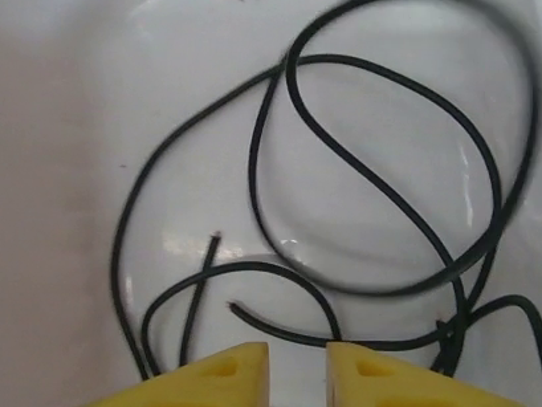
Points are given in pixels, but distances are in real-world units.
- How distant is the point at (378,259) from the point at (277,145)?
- ~2.1 inches.
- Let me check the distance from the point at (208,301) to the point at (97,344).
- ~1.7 inches.
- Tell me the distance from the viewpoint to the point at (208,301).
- ~7.7 inches.
